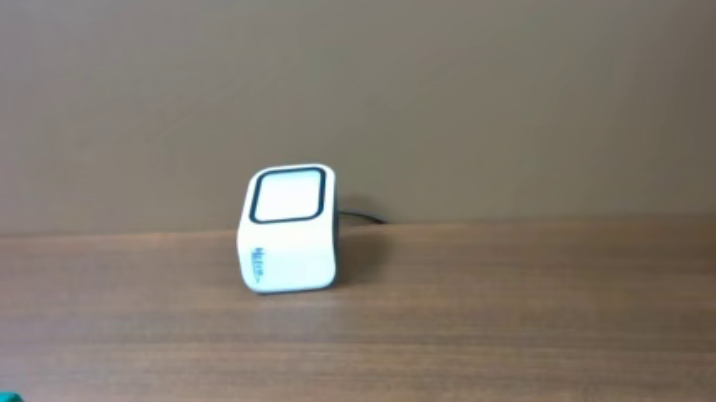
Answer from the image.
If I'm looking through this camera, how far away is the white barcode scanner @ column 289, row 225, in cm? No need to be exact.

51 centimetres or so.

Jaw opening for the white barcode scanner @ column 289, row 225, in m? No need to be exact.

Close to 0.09 metres.

